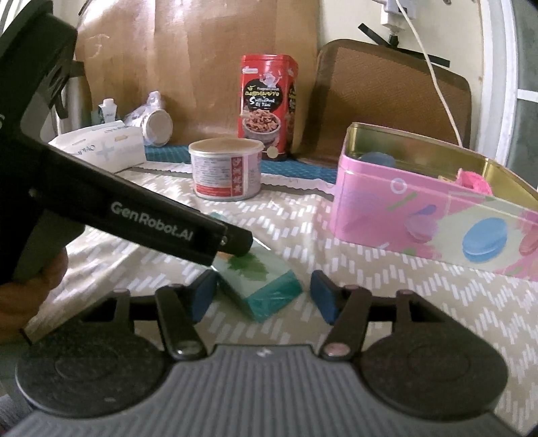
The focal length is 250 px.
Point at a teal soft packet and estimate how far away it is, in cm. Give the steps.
Position in the image: (260, 281)
Endpoints: (240, 256), (279, 310)
Size in pixels = √((279 - 240)² + (310 - 256)²) = 67 px
True size ≈ 3.7 cm
Distance = focal length · true size / size in pixels = 250 · 3.7 / 67 = 13.8 cm
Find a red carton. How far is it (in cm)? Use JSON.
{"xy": [268, 76], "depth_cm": 37.2}
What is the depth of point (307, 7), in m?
0.383
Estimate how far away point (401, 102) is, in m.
0.408
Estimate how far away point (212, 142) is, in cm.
28.3
